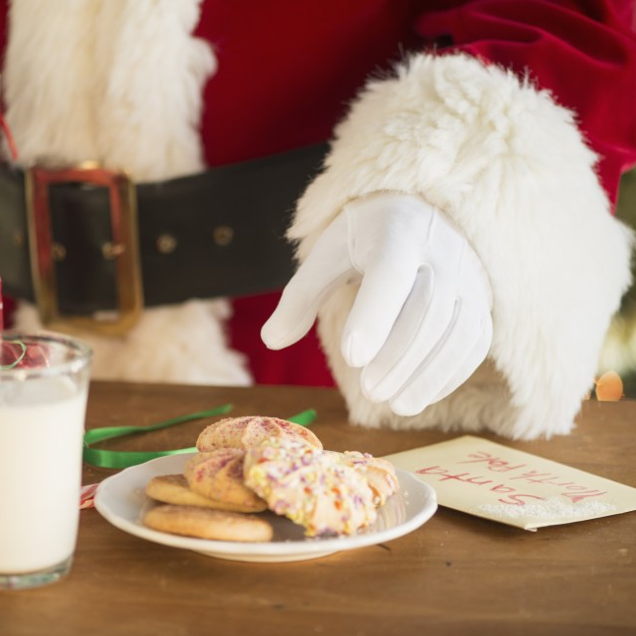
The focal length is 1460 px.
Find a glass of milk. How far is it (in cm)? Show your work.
Position in the image: (8, 454)
Edge pixels: (6, 334), (10, 588)
Span in the image = sqrt((10 - 6)^2 + (588 - 334)^2) = 254 px
True span: about 11.7 cm
Distance = focal length * true span / span in the image = 1460 * 11.7 / 254 = 67.3 cm
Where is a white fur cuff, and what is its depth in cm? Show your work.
Position in the image: (502, 221)
Edge pixels: (416, 58), (567, 430)
Span in the image = sqrt((567 - 416)^2 + (430 - 58)^2) = 401 px
True span: about 24.8 cm
Distance = focal length * true span / span in the image = 1460 * 24.8 / 401 = 90.3 cm
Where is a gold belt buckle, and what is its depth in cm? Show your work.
Position in the image: (112, 250)
Edge pixels: (69, 169), (104, 335)
Span in the image = sqrt((104 - 69)^2 + (335 - 169)^2) = 170 px
True span: about 12.3 cm
Distance = focal length * true span / span in the image = 1460 * 12.3 / 170 = 105.6 cm
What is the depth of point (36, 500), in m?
0.673
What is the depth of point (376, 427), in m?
0.928
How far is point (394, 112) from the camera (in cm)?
92.0
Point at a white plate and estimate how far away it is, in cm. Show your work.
Position in the image: (286, 535)
Edge pixels: (95, 505), (422, 523)
Span in the image = sqrt((422 - 95)^2 + (523 - 505)^2) = 327 px
True span: about 15.9 cm
Distance = focal length * true span / span in the image = 1460 * 15.9 / 327 = 71.0 cm
